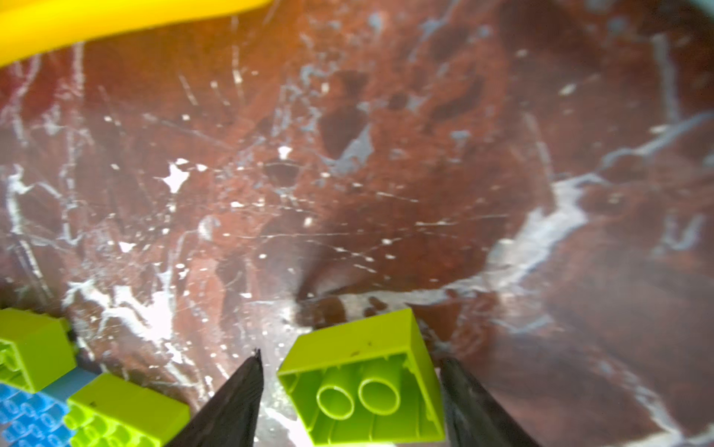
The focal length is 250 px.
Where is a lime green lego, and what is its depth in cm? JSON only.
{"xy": [355, 373], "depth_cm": 8.5}
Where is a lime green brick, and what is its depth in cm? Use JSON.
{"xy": [117, 415], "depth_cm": 13.7}
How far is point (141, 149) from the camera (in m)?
0.11
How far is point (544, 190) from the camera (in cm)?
7.3
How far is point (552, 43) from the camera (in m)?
0.06
